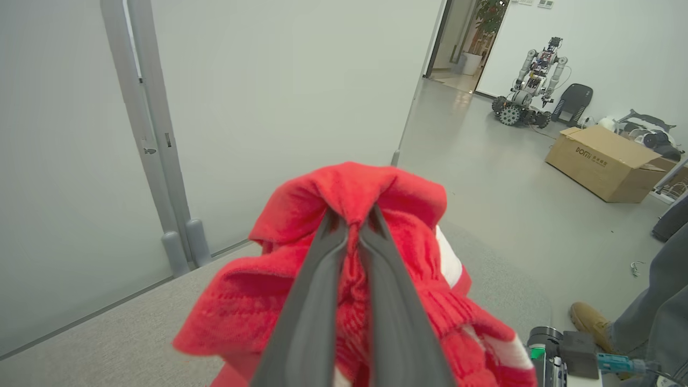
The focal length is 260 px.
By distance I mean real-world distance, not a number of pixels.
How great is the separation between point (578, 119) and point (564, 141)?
1765mm

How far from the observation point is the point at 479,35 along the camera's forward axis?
388.4 cm

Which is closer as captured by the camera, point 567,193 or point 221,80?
point 221,80

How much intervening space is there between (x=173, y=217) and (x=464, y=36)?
474.6 centimetres

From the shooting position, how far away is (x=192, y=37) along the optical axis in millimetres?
506

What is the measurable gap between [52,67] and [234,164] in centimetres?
39.4

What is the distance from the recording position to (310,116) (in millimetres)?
824

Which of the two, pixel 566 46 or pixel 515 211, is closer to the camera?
pixel 515 211

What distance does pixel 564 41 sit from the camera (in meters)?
3.113

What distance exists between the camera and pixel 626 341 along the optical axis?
2.371 feet

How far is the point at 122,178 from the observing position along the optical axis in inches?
21.34

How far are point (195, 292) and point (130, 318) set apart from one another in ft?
0.299

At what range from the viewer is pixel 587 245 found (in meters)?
1.433

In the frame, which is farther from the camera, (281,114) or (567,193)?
(567,193)

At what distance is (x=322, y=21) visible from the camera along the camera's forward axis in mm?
682

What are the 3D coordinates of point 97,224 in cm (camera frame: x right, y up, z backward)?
(-52.8, -8.5, -54.8)

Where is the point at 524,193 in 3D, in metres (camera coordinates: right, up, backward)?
(1.296, -0.060, -1.845)

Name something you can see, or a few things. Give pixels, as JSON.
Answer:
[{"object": "red garment", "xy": [376, 188]}]
